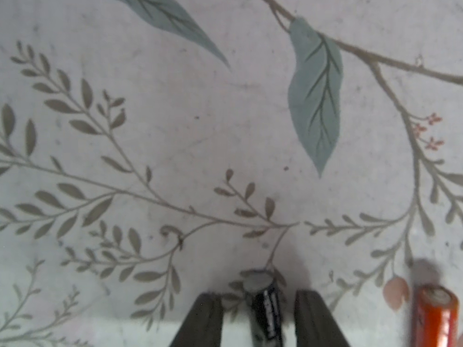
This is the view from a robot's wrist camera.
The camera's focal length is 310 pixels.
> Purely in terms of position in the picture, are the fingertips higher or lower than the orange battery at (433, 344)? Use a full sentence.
The fingertips are higher in the picture.
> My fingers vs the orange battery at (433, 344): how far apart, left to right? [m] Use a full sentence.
Measured sideways from the fingers, the position of the orange battery at (433, 344) is 0.048 metres to the right.
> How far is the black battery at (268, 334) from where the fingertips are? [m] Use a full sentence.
Measured at the fingertips, my distance to the black battery at (268, 334) is 0.007 metres.
